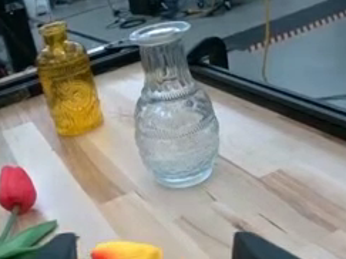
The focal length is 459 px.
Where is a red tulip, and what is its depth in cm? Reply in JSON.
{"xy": [17, 185], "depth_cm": 41.3}
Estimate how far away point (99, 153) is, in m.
0.507
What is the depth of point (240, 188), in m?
0.388
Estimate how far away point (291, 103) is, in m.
0.481
